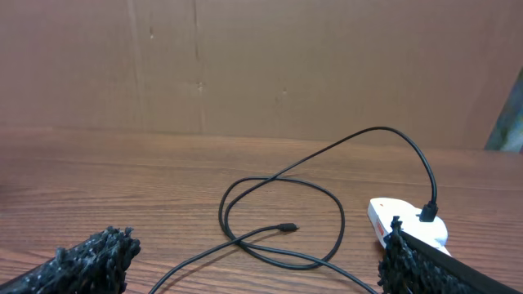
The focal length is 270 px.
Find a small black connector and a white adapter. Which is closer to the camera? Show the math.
Small black connector: at (429, 211), depth ≈ 29.0 cm
White adapter: at (386, 207), depth ≈ 36.0 cm
Depths: 29.0 < 36.0
Closer to the camera: small black connector
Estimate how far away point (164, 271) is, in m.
0.30
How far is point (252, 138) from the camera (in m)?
0.63
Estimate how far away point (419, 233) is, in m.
0.28
